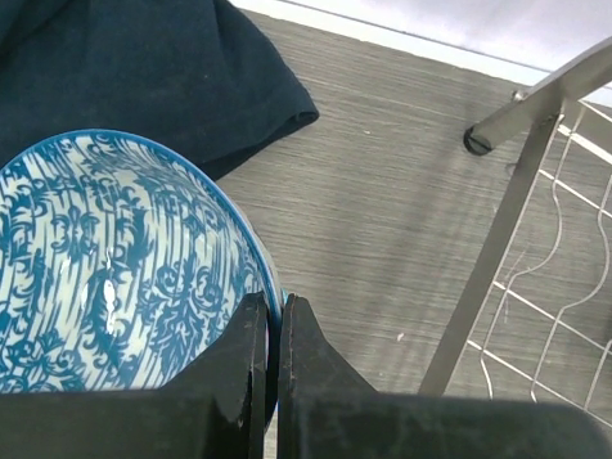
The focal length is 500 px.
In this image, the depth of point (7, 232) is roughly 0.17 meters.
A string stretched from point (12, 58) to point (392, 32) would measure 0.26 meters.
As far as I can tell, point (556, 142) is 0.40 meters from the camera.
As far as I can tell, point (12, 58) is 0.29 meters from the camera.
